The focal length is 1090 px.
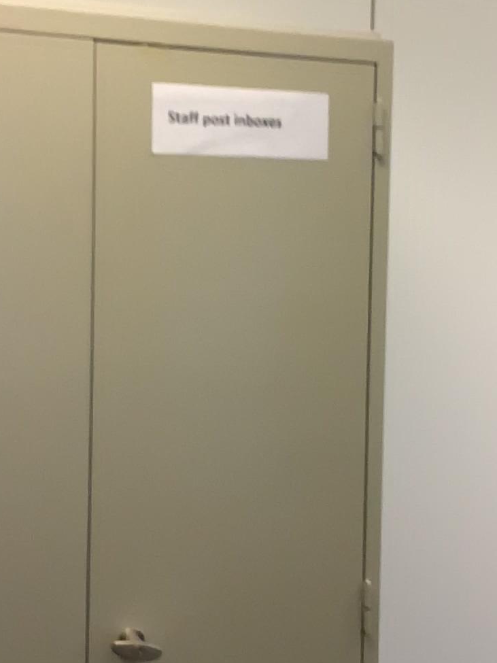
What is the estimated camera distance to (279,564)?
1.80 m

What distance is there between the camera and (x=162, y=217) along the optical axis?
164cm

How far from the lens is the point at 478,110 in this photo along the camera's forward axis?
2435 mm

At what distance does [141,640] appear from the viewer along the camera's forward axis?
1714 millimetres

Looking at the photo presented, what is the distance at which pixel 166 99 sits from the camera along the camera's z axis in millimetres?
1627

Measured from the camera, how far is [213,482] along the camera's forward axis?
1.73m

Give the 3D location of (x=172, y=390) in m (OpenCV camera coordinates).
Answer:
(-0.12, 0.09, 1.69)

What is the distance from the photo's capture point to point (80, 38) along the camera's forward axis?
5.16 ft

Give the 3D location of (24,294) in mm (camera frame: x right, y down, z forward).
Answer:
(-322, -55, 1578)

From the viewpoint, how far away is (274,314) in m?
1.74

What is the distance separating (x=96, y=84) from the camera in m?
1.59

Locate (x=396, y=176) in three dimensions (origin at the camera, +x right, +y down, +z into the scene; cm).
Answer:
(32, -34, 237)
